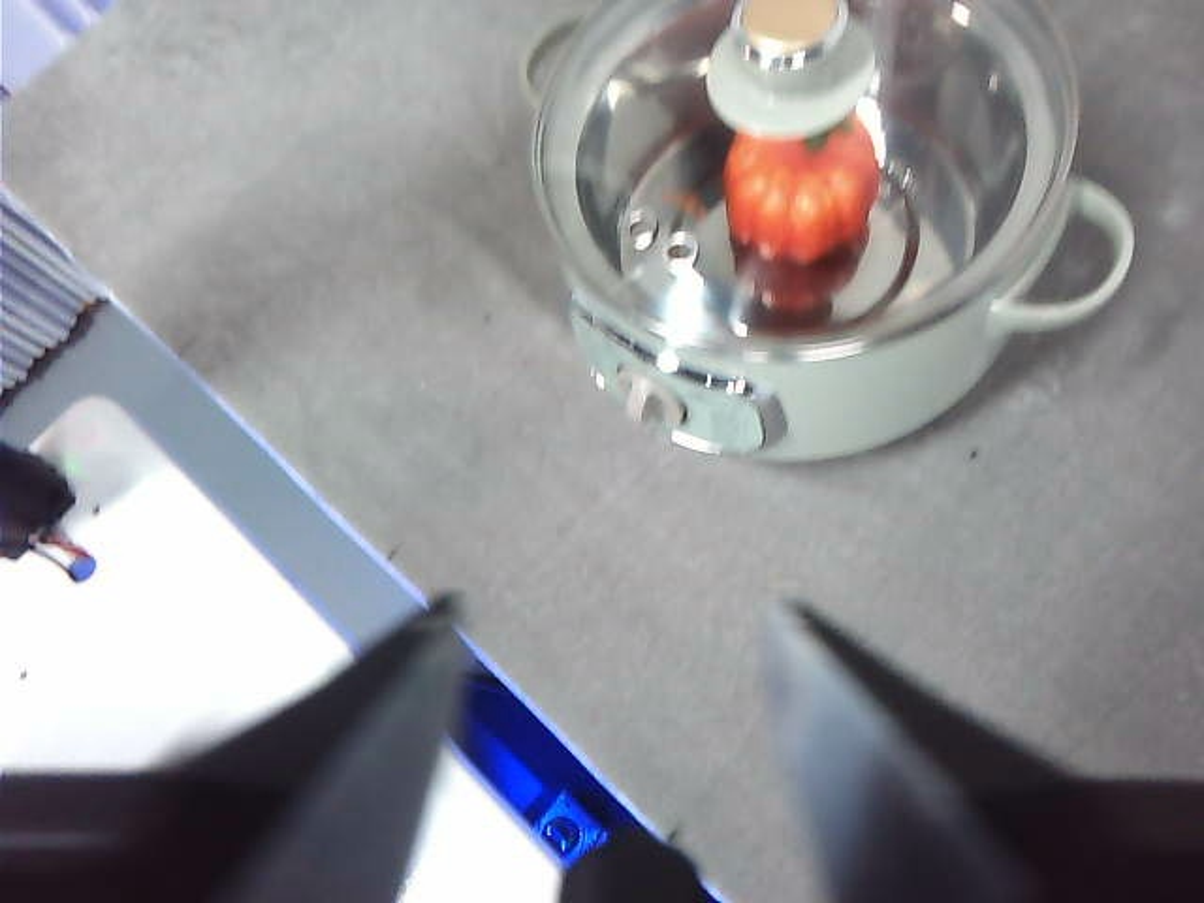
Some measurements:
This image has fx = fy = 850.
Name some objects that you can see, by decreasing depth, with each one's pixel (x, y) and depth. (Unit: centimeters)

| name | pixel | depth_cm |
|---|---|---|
| glass pot lid | [749, 177] | 42.1 |
| orange pumpkin | [796, 200] | 41.3 |

